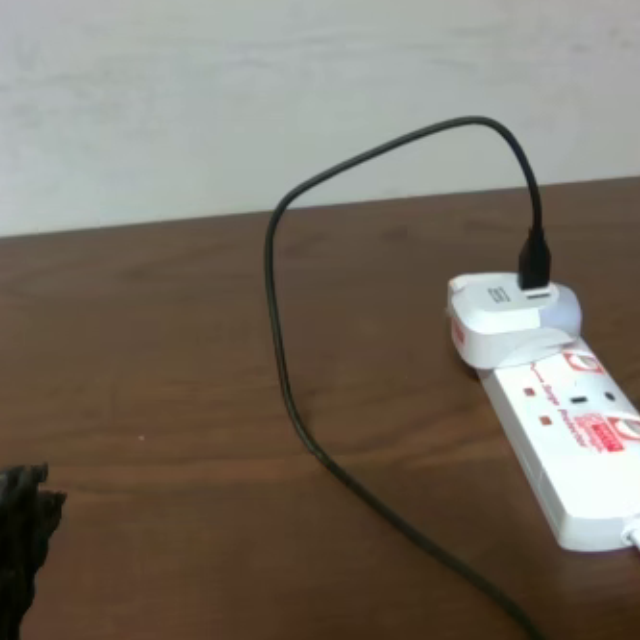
Suppose a half-photo thumbnail must exclude the black plug. Which half, right or left, should it show?
Answer: Left.
In an upside-down mirrored copy of this picture, flipped only top to bottom, which half holds the black plug: left or right?
Answer: Right.
Should the gripper head left in the camera's view if it wants to get sideways closer to the white adapter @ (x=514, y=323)?
Answer: No.
If you guide a person sharing the camera's view toward the white adapter by clock directions, with 12 straight ahead, is it closer to 9 o'clock or 3 o'clock?
Answer: 3 o'clock.
